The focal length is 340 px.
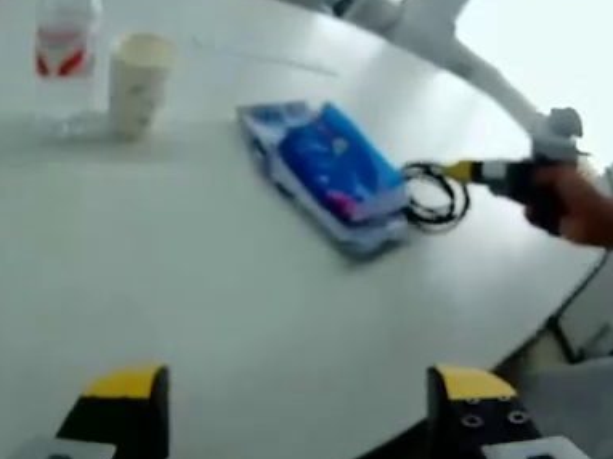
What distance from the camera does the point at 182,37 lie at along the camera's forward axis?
0.461m

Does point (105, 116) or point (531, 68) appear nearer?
point (105, 116)

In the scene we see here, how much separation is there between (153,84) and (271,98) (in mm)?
222

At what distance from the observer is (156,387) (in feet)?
0.299

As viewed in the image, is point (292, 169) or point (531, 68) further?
point (531, 68)

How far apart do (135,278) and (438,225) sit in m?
0.346

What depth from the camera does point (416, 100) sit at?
772mm

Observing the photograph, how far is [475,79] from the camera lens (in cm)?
228.9

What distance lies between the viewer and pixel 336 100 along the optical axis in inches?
20.63

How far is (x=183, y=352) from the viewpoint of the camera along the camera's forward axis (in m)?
0.183

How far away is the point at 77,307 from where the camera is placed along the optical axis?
167 mm

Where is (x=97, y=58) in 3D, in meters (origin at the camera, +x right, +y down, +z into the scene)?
(-0.264, -0.218, 0.334)

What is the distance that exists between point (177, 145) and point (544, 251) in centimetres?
66.2

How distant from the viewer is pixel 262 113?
1.196ft

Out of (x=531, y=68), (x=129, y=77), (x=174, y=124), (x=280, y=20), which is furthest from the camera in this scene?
(x=531, y=68)

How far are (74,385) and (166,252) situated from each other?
4.38 inches

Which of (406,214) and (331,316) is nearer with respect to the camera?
(331,316)

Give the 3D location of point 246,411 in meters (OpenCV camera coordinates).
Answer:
(-0.034, 0.106, 0.176)

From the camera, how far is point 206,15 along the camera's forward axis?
582 mm

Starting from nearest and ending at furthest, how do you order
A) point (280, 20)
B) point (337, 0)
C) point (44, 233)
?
1. point (44, 233)
2. point (280, 20)
3. point (337, 0)

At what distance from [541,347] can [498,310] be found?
1946 millimetres

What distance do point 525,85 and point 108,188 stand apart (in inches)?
107.85

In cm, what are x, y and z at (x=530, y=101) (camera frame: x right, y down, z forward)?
(166.8, -93.8, 200.3)
